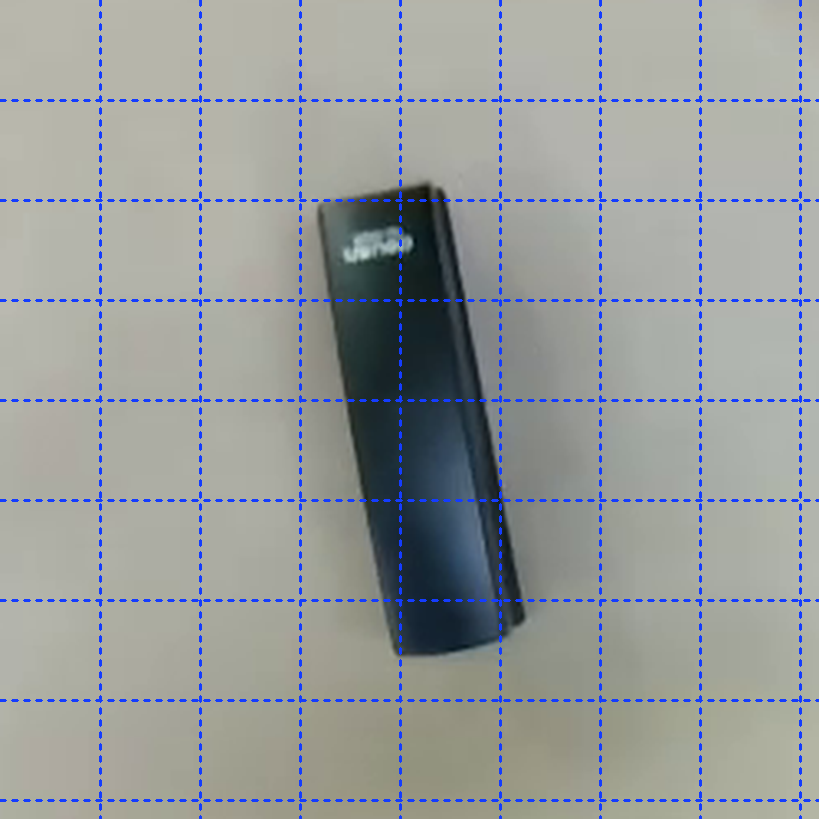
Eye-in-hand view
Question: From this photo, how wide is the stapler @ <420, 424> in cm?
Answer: 3.2 cm

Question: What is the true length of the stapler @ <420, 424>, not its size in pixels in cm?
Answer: 10.9 cm

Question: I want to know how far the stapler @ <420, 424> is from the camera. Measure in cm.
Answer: 27.3 cm

